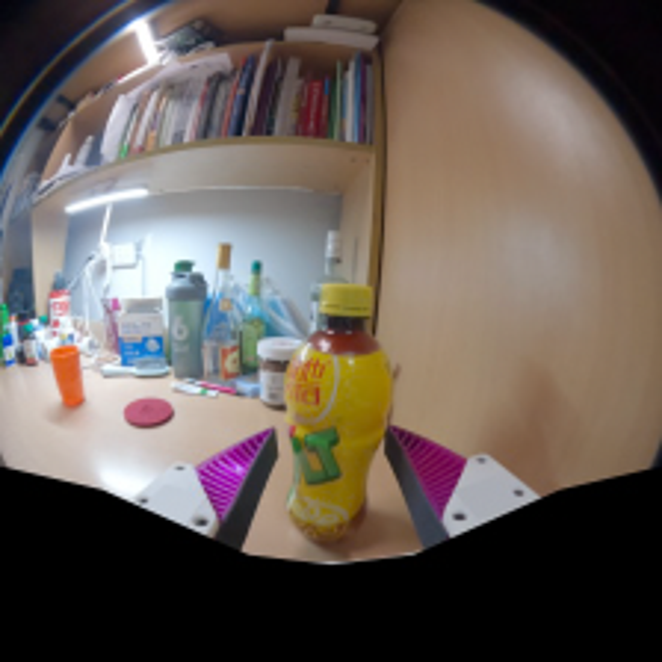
[INFO] gripper opening for the yellow bottle: 6cm
[INFO] camera range to the yellow bottle: 13cm
